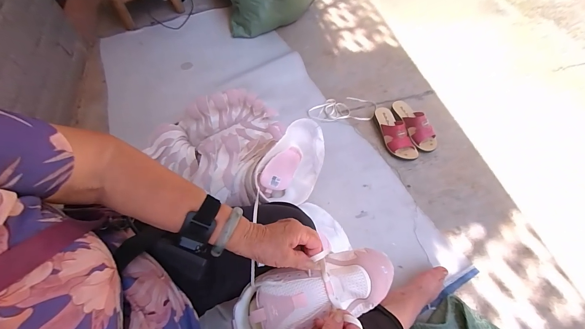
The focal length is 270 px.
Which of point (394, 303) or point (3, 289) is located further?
point (394, 303)

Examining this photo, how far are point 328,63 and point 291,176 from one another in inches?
28.84

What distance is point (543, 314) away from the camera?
27.14 inches

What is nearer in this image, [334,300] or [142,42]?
[334,300]

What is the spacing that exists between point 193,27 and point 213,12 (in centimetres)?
12.8

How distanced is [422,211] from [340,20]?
1.008 metres

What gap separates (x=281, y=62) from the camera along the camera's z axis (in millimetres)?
1123

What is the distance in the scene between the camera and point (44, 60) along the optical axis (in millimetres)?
939

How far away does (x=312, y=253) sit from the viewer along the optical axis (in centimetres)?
37.8

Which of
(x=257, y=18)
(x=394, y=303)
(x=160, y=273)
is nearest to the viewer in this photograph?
(x=160, y=273)

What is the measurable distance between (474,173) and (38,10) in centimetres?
157.4

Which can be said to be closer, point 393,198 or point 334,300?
point 334,300

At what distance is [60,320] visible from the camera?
19.6 cm

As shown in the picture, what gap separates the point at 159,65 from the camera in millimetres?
1249

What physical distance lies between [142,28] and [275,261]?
4.635 feet

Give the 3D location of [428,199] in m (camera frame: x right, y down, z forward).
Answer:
(0.429, 0.110, 0.856)

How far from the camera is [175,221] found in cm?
31.9

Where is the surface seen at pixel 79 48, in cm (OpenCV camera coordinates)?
(-85.6, -46.6, 108.5)

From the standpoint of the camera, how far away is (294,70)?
1.094 metres

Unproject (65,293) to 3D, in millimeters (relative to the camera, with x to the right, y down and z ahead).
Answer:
(-172, 98, 205)

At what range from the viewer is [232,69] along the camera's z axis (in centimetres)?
116.8

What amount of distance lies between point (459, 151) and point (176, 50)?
49.73 inches

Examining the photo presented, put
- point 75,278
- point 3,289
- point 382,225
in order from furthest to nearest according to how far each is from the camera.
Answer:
point 382,225 → point 75,278 → point 3,289
